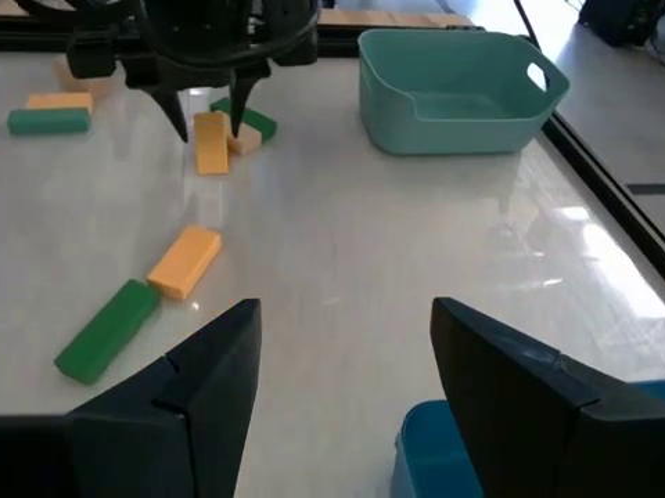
* **end effector to the orange block located at 180,269 axial (cm):** 20.6
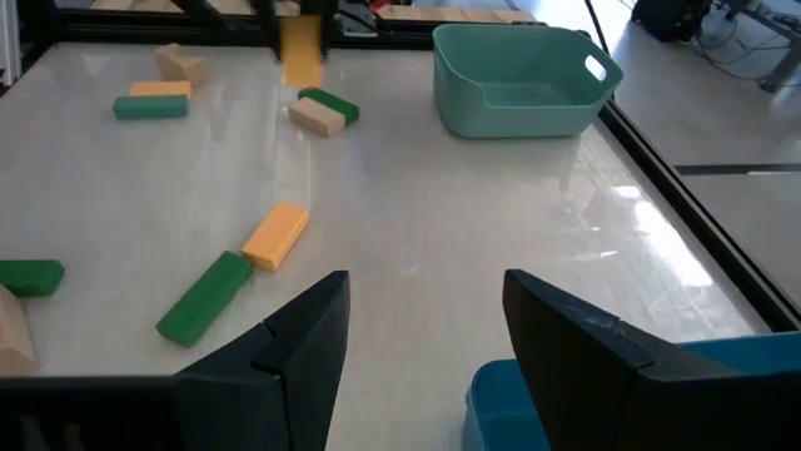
* **end effector to the orange block located at 270,242 axial (cm):** 20.4
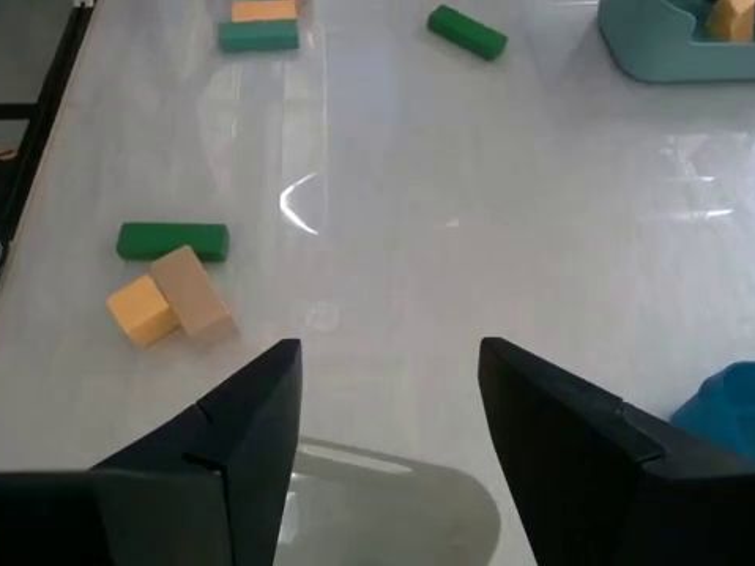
* **end effector to the tan block located at 142,311 axial (cm):** 19.0
